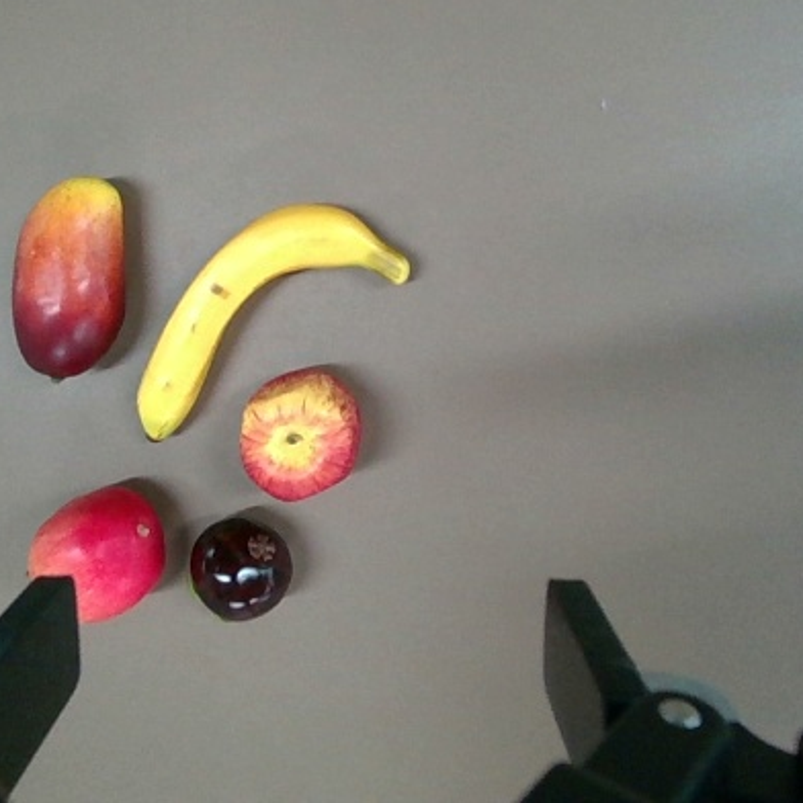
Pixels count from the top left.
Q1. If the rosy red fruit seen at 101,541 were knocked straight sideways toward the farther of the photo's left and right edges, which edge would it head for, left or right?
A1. Right

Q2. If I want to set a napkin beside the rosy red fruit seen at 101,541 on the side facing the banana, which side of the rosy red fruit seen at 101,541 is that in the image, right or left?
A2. Right

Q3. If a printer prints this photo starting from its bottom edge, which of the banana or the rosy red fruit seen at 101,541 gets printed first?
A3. The rosy red fruit

